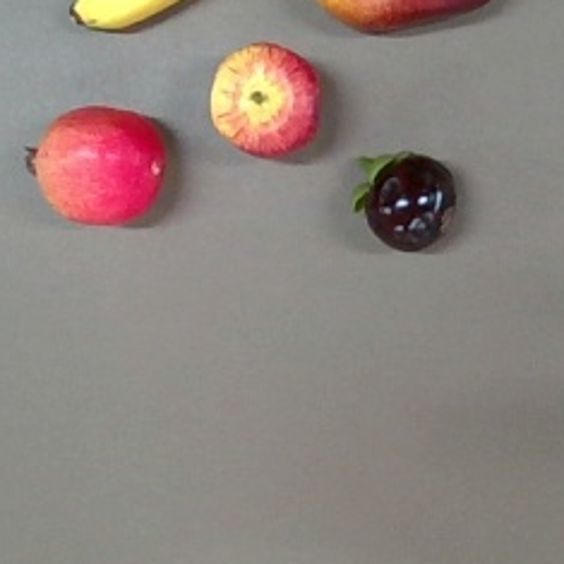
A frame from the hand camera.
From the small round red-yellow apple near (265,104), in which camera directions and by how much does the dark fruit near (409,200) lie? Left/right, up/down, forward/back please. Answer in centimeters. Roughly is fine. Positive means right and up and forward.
+9, -6, +1
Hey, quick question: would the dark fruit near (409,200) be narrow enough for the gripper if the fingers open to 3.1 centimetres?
No.
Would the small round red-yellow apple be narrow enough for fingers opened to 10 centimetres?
Yes.
